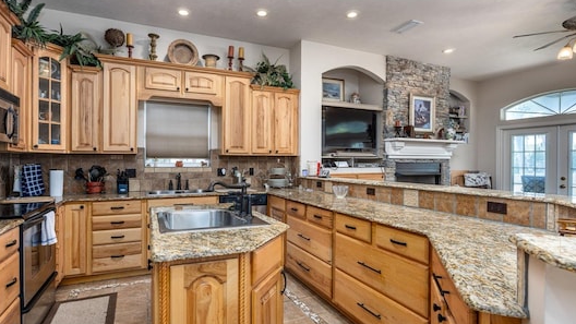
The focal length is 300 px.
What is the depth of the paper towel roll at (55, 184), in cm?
323.8
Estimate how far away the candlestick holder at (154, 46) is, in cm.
375.4
